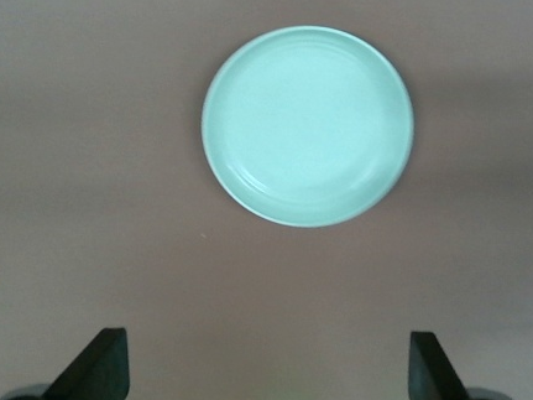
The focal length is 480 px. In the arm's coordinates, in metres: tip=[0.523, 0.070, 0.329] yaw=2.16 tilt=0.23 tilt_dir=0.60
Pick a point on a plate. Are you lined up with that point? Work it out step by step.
Plate: at (308, 121)
Spot straight below the gripper: (289, 117)
Gap right in the image ≈ 0.019 m
Gap up in the image ≈ -0.004 m
Image right, in the arm's axes = (cos(yaw), sin(yaw)) = (cos(2.16), sin(2.16)) = (-0.556, 0.831)
Image up, in the arm's axes = (-sin(yaw), cos(yaw)) = (-0.831, -0.556)
Move = gap right × image right + gap up × image up = 0.019 × (-0.556, 0.831) + (-0.004) × (-0.831, -0.556) = (-0.007, 0.018) m
Target = tip + move = (0.523, 0.070) + (-0.007, 0.018) = (0.516, 0.088) m
Distance to move = √((-0.007)² + 0.018²) = 0.019 m
Lined up (within 0.02 m)? 0.019 < 0.02, so yes
